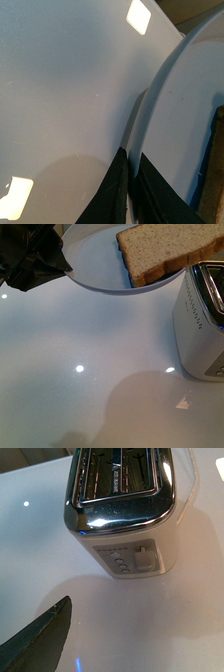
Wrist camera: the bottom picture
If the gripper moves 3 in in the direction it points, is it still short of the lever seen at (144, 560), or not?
Yes.

